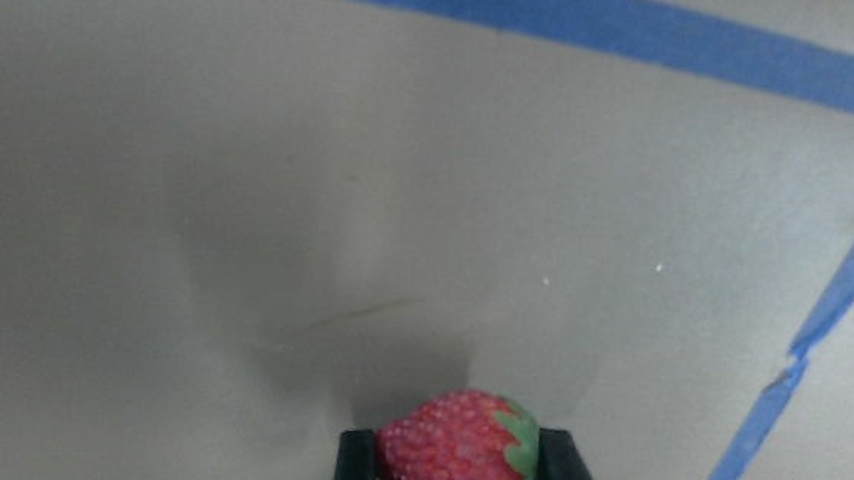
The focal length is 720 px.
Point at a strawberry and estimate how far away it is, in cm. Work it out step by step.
Pixel: (459, 459)
Edge pixels: (379, 472), (534, 472)
Size in the image = 534 - 379 = 155 px
Actual size ~ 3.0 cm
Depth = focal length * actual size / size in the image = 720 * 3.0 / 155 = 13.9 cm
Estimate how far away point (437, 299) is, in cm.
14.6
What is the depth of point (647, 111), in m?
0.13
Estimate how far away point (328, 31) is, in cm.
11.4
